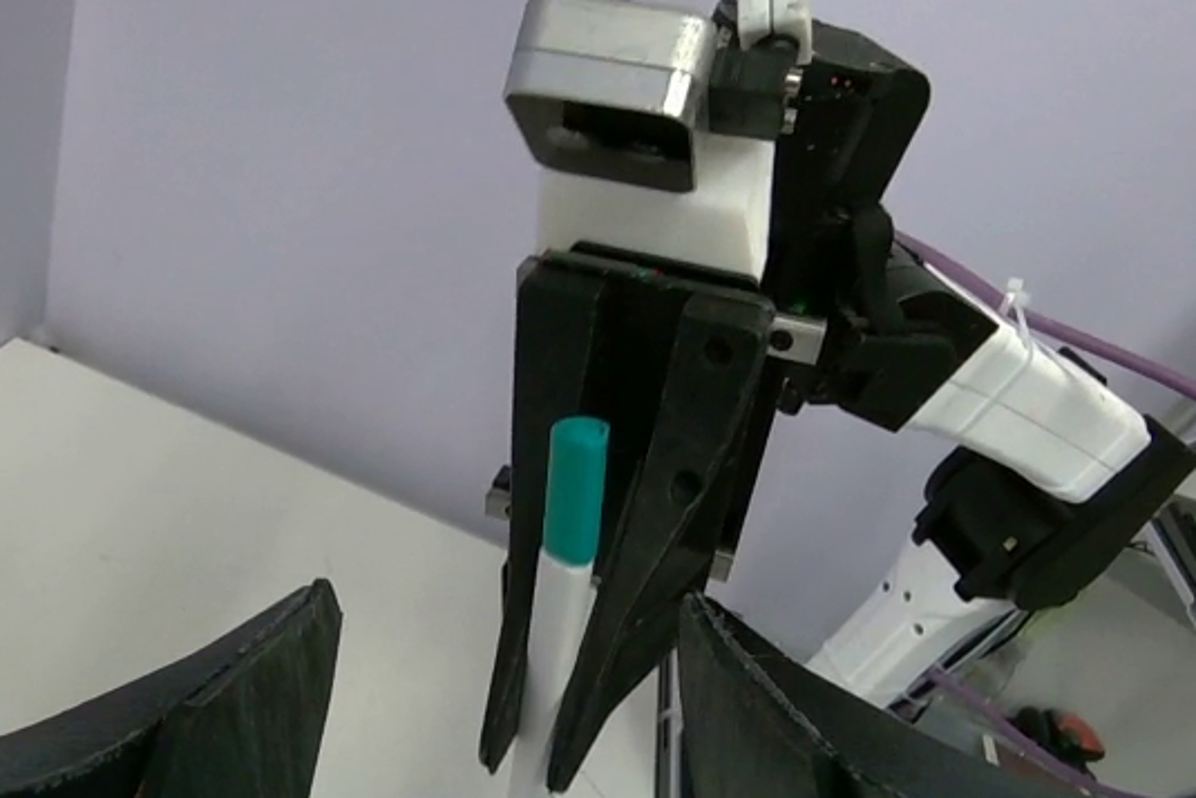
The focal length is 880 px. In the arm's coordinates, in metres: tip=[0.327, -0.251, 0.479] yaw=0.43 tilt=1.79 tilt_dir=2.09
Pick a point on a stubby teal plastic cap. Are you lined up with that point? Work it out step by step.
Stubby teal plastic cap: at (580, 437)
Going straight down, the gripper lands: below the image
Gap right in the image ≈ 0.009 m
Gap up in the image ≈ 0.042 m
Image right, in the arm's axes = (cos(yaw), sin(yaw)) = (cos(0.43), sin(0.43)) = (0.909, 0.417)
Image up, in the arm's axes = (-sin(yaw), cos(yaw)) = (-0.417, 0.909)
Move = gap right * image right + gap up * image up = 0.009 * (0.909, 0.417) + 0.042 * (-0.417, 0.909) = (-0.009, 0.042) m
New position = tip + move = (0.327, -0.251) + (-0.009, 0.042) = (0.318, -0.209) m
Distance to move = sqrt((-0.009)^2 + 0.042^2) = 0.043 m
Lined up (within 0.02 m)? 0.043 >= 0.02, so no
